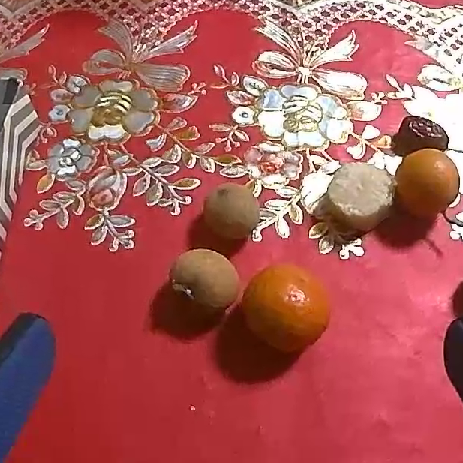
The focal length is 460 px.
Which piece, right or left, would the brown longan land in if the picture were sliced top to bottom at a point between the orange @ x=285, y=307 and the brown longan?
left

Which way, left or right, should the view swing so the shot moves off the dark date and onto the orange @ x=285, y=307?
left

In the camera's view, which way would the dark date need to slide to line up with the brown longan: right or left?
left

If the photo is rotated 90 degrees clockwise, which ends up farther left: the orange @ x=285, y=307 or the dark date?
the orange

